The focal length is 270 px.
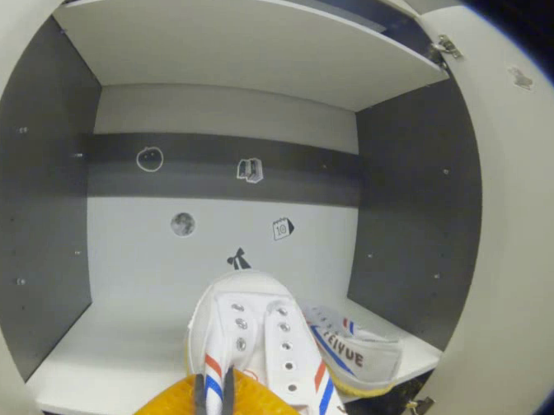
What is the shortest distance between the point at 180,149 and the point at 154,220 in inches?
4.15

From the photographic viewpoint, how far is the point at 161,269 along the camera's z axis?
0.30 metres

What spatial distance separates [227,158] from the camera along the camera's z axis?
326mm

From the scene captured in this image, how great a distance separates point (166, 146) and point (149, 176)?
0.05 m

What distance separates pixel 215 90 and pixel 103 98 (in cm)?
14.7

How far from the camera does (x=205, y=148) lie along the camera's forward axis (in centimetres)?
31.6

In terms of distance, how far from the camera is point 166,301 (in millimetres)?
296

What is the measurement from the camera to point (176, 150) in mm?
302

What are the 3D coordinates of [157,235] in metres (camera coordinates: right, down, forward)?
(-0.146, 0.038, 0.296)

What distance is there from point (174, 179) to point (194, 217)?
0.06 metres

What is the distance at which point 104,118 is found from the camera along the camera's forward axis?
0.26m

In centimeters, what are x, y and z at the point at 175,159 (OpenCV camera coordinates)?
(-12.1, -7.0, 30.2)

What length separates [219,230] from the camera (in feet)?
1.07

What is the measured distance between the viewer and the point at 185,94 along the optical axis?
0.992ft

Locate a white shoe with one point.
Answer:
(262, 338)
